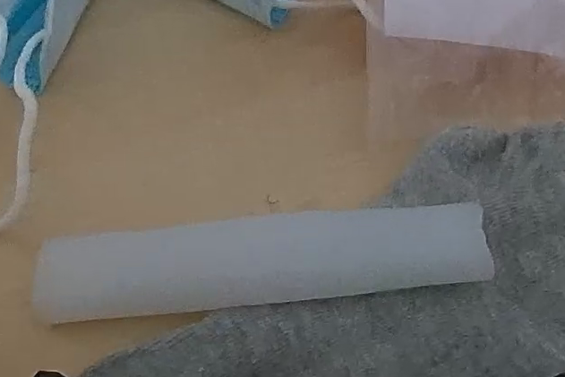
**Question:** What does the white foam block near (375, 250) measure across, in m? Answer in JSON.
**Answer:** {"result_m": 0.020}

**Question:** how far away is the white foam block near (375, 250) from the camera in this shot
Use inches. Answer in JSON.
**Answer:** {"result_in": 5.0}

